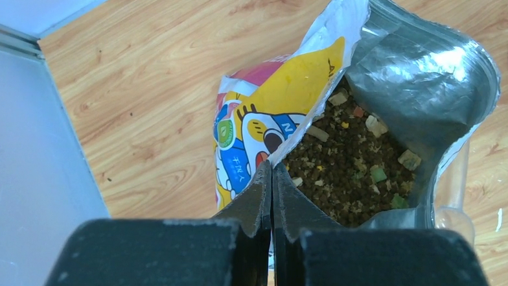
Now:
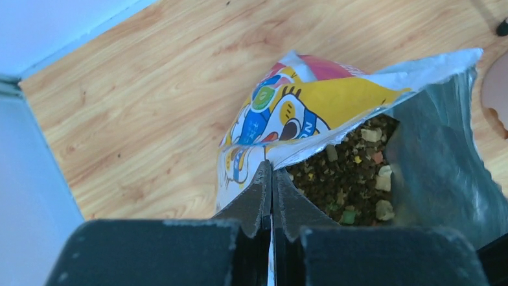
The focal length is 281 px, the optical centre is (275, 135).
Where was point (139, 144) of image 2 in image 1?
[152, 103]
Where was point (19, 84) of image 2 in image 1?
[38, 42]
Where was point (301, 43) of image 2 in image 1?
[319, 2]
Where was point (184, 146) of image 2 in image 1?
[197, 105]
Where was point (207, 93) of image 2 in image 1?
[221, 52]
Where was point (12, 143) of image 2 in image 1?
[29, 98]
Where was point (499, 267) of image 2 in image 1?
moved
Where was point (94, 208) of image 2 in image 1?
[104, 167]
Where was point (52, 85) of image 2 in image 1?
[69, 44]
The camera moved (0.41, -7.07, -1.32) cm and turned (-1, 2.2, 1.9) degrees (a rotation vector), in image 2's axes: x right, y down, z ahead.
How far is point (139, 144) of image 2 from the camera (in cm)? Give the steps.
Same point in image 1: (152, 103)
Lens distortion: small
With the camera's turn undone = (152, 103) rotated by (1, -2.2, -1.9) degrees = (138, 102)
Disparity in y = 102 - 144 = -42 px
Pixels from centre = 102 - 135 = -33 px
Depth = (focal length · move down - pixels from centre · move ahead) / disparity = (281 · (-7.07) - (-33) · (-1.32)) / (-42) = (-1986.67 - 43.56) / (-42) = -2030.23 / (-42) = 48.3 cm
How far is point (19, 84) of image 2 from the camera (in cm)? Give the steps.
Same point in image 1: (38, 42)
Lens distortion: small
With the camera's turn undone = (38, 42) rotated by (1, -2.2, -1.9) degrees = (14, 42)
Disparity in y = 42 - 84 = -42 px
Pixels from centre = 42 - 135 = -93 px
Depth = (focal length · move down - pixels from centre · move ahead) / disparity = (281 · (-7.07) - (-93) · (-1.32)) / (-42) = (-1986.67 - 122.76) / (-42) = -2109.43 / (-42) = 50.2 cm
